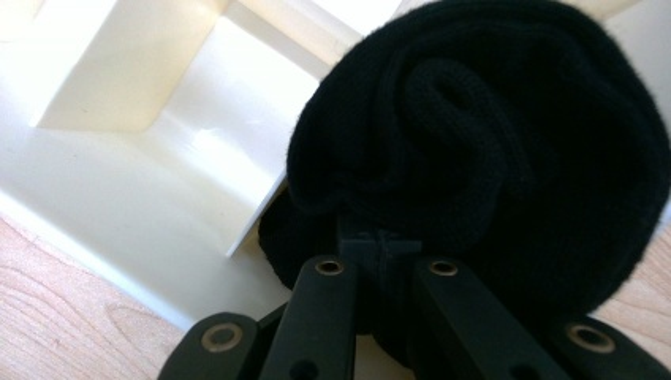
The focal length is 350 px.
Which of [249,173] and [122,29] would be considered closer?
[122,29]

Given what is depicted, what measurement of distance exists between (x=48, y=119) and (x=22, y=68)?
0.065m

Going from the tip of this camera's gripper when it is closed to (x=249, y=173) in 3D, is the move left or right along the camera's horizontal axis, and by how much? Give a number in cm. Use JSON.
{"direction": "left", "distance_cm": 4.2}

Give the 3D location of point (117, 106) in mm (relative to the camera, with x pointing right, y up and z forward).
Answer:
(-70, 27, 111)

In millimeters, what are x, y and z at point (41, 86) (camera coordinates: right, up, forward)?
(-112, 40, 131)

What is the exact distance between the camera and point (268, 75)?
0.130 metres

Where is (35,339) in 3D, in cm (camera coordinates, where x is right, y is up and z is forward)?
(-12.2, -6.1, 13.9)

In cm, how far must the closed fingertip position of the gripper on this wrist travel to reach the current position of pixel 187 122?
7.6

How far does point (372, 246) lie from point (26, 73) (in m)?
0.148

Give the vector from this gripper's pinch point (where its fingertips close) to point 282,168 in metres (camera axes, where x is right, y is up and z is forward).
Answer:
(-0.029, 0.015, 0.021)

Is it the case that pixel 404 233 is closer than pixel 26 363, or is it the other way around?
pixel 404 233

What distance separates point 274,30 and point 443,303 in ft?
0.370

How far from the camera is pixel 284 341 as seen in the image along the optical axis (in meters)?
0.053

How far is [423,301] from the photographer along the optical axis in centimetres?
6.7

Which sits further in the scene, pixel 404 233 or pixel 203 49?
pixel 203 49

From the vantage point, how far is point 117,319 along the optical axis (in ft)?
0.454

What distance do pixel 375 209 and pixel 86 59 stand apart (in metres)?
0.084

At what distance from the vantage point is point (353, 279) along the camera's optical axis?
0.069m

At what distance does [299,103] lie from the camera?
0.430 ft

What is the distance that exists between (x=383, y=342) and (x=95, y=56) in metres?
0.105

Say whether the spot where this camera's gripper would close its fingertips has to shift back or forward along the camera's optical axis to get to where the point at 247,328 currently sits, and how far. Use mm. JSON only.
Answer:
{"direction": "back", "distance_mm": 54}

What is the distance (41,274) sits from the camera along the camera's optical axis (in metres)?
0.137

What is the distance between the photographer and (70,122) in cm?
9.8

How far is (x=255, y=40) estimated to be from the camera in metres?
0.129
